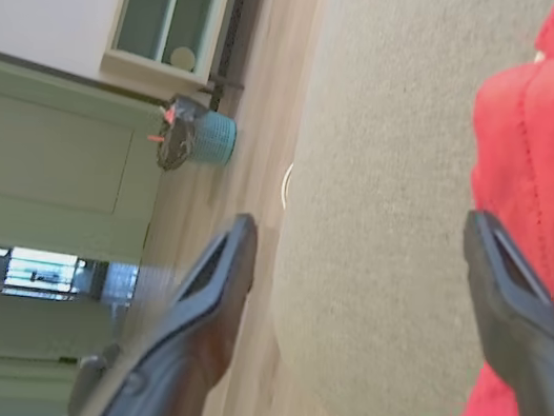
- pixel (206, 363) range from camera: 3.4 inches
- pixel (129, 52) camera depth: 82.1 inches
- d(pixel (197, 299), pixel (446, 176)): 6.6 inches
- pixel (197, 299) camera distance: 3.6 inches
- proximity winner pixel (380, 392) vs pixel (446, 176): pixel (446, 176)
